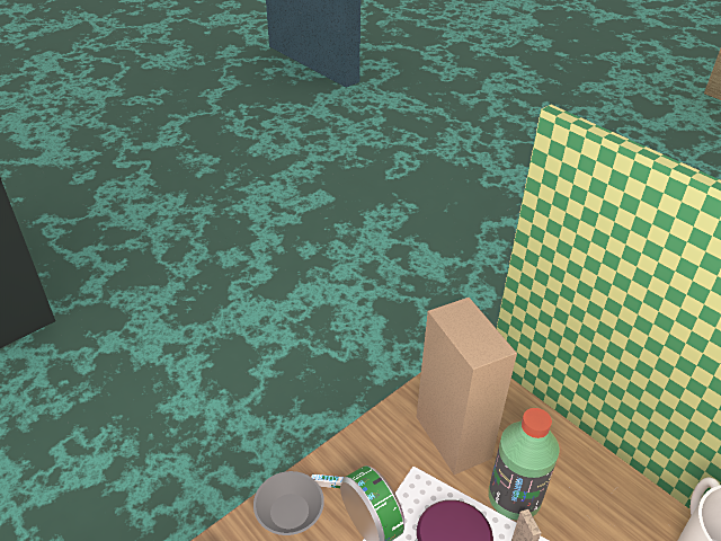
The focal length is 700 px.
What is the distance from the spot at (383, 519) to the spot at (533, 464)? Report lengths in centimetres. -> about 17 cm
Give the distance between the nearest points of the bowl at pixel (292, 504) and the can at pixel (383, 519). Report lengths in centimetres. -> about 2 cm
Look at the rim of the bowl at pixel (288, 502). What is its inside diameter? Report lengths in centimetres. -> about 8 cm
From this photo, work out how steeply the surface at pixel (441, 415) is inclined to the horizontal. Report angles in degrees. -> about 90 degrees
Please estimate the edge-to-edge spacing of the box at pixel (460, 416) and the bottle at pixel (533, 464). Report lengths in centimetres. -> about 2 cm
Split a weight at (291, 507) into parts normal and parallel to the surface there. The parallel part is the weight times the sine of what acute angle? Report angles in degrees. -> about 0 degrees
